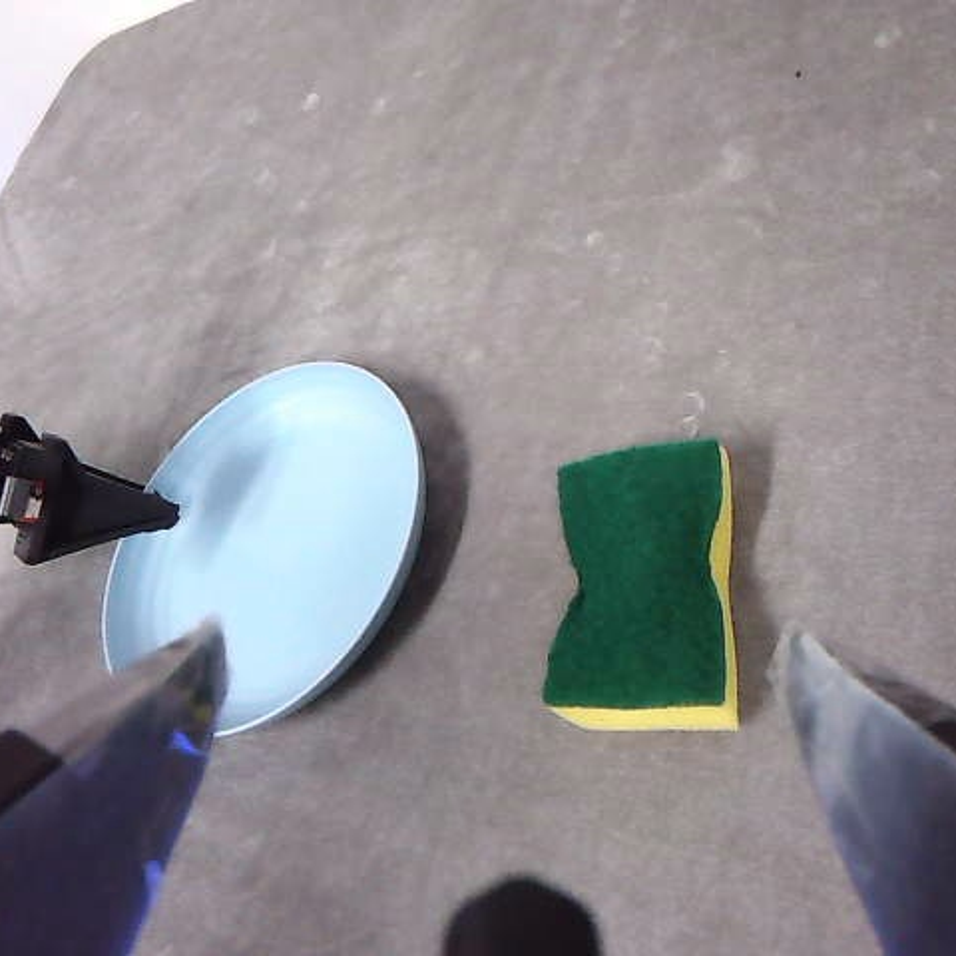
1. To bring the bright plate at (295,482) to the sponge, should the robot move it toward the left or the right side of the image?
right
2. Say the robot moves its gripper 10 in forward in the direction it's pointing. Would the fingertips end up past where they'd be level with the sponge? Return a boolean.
true
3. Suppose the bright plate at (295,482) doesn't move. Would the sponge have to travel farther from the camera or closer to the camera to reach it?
farther
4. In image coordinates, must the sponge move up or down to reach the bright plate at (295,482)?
up
